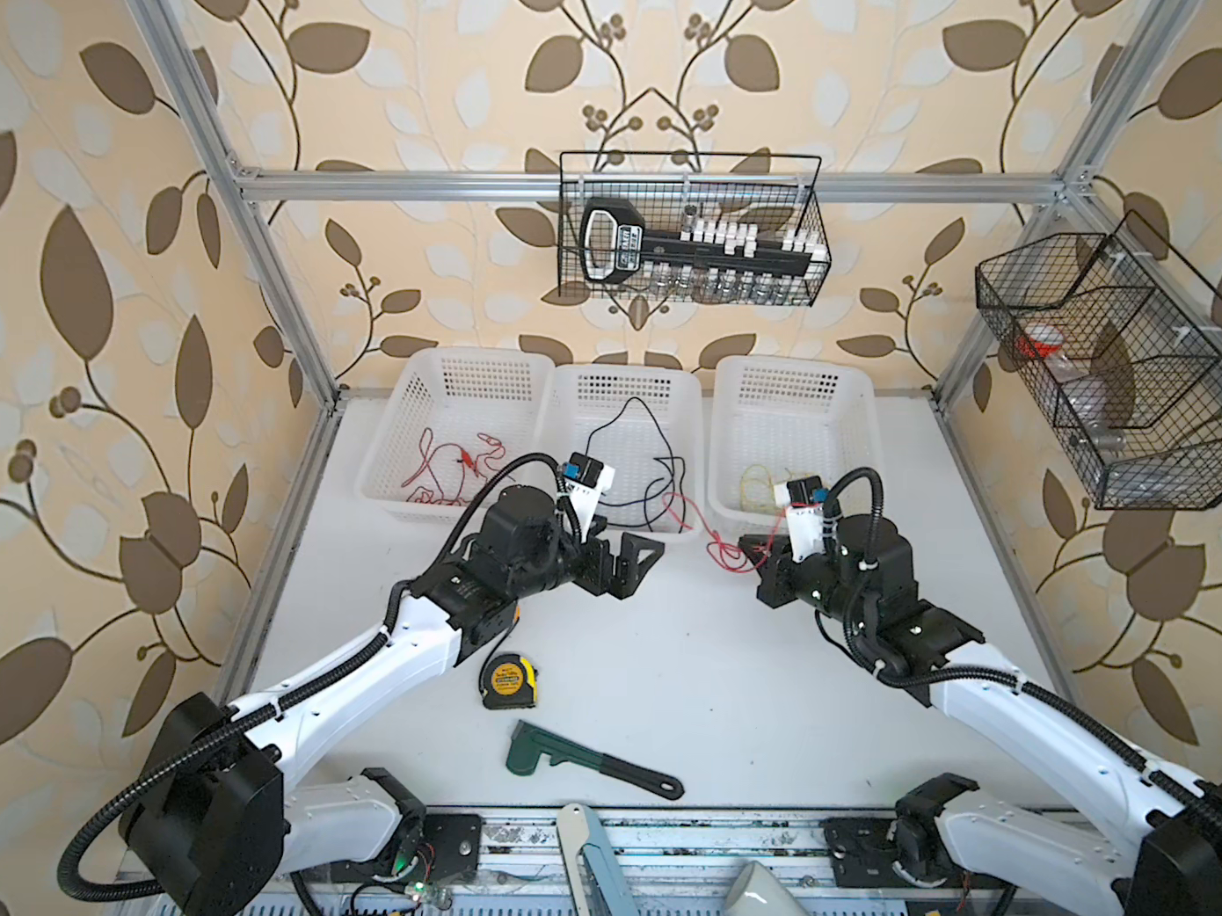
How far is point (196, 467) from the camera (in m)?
0.870
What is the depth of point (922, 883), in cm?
72.0
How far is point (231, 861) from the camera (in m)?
0.408
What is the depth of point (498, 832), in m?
0.770
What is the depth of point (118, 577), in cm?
74.1
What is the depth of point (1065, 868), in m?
0.514
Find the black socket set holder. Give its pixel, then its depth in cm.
(616, 242), 85.3 cm
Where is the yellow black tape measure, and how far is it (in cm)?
(512, 681), 85.2 cm
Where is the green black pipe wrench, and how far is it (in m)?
(532, 745), 0.818 m
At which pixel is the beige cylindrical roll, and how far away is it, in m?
(754, 901), 0.671 m
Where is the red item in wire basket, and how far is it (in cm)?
(1039, 342), 81.8 cm
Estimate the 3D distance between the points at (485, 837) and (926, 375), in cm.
107.6
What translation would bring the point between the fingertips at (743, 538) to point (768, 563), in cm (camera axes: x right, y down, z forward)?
0.4, 1.5, -10.5
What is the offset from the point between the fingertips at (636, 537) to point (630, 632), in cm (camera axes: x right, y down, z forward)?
0.2, 15.5, 15.1
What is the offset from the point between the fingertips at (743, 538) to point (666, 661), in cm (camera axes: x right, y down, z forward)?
-8.7, 18.4, 9.0
